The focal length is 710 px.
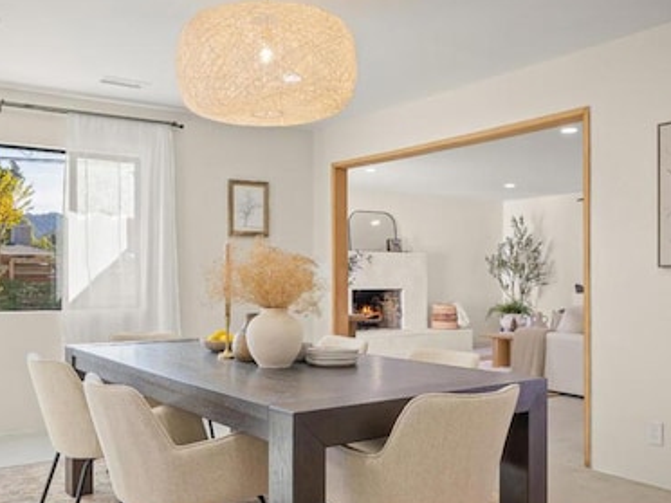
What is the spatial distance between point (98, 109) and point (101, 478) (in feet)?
9.38

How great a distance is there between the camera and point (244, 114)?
123 inches

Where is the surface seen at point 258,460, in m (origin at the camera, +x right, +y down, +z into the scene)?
(-0.25, 0.68, 2.28)

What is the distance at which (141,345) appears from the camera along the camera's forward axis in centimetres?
359

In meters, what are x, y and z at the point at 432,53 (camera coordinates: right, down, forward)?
(0.57, -1.18, 4.26)

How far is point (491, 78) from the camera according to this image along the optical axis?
4775mm

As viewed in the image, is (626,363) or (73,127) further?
(73,127)

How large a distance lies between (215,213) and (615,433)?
346 centimetres

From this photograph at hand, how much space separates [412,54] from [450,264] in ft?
24.5

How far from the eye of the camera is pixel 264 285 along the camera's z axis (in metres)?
2.74

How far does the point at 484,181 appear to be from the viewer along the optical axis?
31.8 feet

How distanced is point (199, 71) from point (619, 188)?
2462 mm

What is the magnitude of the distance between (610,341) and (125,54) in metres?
3.33

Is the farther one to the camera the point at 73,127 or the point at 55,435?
the point at 73,127

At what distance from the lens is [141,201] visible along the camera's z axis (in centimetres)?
542

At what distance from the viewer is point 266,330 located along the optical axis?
8.91ft

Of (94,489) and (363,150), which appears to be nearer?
(94,489)

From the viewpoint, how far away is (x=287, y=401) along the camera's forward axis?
2.01 metres

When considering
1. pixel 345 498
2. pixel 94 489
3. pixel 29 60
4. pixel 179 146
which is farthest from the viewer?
pixel 179 146

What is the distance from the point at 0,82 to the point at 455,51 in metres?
3.10

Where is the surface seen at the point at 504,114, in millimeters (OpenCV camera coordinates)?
(1103, -896, 4703)

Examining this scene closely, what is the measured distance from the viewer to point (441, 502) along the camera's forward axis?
2000mm

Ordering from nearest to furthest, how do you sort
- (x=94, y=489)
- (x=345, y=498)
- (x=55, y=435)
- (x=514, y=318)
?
(x=345, y=498) → (x=55, y=435) → (x=94, y=489) → (x=514, y=318)
